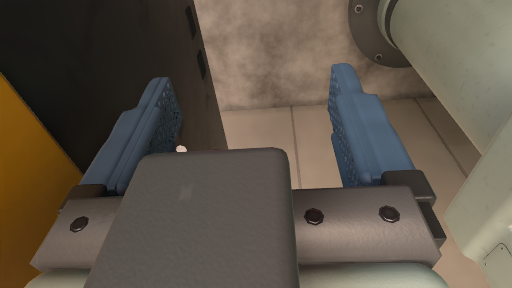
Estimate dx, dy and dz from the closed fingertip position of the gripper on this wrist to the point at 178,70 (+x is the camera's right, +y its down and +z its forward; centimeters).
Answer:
(-6.9, -4.0, 10.4)

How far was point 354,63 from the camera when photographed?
1162 millimetres

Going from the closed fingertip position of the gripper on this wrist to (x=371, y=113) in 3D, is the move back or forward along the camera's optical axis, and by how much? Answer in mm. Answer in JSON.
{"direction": "back", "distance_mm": 46}

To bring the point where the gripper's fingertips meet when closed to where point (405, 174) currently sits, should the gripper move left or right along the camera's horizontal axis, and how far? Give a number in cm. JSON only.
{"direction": "right", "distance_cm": 4.8}

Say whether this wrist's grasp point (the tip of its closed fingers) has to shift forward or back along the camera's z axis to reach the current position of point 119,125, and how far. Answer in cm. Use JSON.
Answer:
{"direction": "back", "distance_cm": 3.5}

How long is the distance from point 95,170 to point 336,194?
0.276 ft

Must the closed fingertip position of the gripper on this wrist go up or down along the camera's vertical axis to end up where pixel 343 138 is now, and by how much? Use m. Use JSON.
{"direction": "down", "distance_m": 0.026}

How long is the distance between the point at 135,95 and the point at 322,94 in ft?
3.839

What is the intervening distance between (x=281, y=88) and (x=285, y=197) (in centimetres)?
123.6

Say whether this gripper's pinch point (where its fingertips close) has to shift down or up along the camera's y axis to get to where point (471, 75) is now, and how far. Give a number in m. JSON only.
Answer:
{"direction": "up", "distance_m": 0.107}

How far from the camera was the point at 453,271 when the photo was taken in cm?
72.7

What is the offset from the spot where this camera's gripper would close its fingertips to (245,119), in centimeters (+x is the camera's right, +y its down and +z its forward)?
(-4.5, -8.3, 111.8)

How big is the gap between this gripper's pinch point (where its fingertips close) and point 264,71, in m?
1.079

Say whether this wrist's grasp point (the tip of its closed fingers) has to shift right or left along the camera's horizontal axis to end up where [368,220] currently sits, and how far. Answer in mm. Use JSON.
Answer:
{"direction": "right", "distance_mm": 29}

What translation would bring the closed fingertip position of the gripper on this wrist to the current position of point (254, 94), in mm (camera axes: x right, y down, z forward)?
(-4, -197, 1122)

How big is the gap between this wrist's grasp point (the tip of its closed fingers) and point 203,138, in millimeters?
187

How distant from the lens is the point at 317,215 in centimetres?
6.8

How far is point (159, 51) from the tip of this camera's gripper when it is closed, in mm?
106

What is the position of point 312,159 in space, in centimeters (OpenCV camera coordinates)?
(21.3, 5.8, 105.7)

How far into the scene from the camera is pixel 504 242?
38.7cm
